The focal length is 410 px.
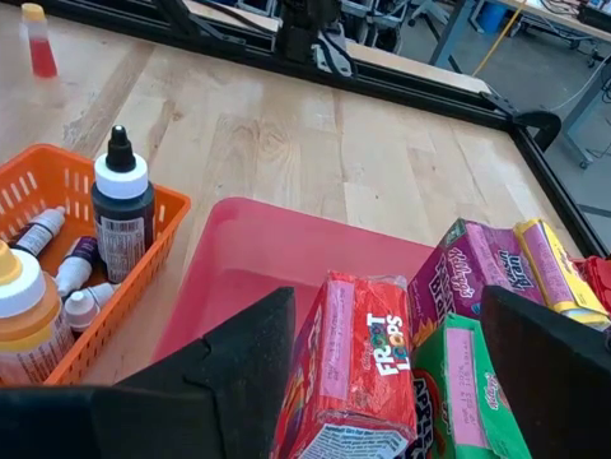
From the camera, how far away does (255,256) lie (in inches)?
13.00

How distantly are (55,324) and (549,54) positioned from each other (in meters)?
5.039

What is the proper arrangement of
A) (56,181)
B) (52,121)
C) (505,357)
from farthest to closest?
(52,121) > (56,181) > (505,357)

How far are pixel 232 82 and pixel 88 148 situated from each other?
8.30 inches

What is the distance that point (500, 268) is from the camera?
0.747 ft

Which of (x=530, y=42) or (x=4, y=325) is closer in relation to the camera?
(x=4, y=325)

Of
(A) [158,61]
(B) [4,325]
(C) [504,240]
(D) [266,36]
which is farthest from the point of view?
(D) [266,36]

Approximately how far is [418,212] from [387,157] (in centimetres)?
9.7

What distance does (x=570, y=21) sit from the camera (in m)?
1.974

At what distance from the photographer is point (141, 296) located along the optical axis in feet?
0.982

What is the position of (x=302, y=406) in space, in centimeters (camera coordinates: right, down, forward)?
(-0.1, 7.7, 18.1)

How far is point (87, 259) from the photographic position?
289mm

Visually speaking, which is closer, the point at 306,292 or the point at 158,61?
the point at 306,292

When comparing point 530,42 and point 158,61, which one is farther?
point 530,42

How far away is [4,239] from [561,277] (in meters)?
0.352

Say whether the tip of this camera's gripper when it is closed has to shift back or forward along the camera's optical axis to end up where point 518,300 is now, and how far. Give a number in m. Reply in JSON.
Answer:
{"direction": "back", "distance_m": 0.018}

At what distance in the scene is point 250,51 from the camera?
1.846 ft

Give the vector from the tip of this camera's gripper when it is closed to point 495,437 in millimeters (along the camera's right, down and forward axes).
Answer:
(54, 64, 48)

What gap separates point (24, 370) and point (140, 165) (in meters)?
0.120

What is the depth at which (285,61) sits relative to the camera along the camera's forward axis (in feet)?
1.881

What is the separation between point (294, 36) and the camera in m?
0.554

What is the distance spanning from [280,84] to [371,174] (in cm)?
19.3

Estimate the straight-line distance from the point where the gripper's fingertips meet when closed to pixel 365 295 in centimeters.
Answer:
8.3

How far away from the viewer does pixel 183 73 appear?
1.705ft

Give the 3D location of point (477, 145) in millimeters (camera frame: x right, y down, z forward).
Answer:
(257, -124, 587)

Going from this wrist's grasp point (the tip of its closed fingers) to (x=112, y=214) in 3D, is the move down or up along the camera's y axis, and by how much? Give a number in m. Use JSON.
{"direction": "up", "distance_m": 0.028}

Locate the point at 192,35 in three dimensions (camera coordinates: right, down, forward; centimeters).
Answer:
(-14.5, -25.3, 55.1)
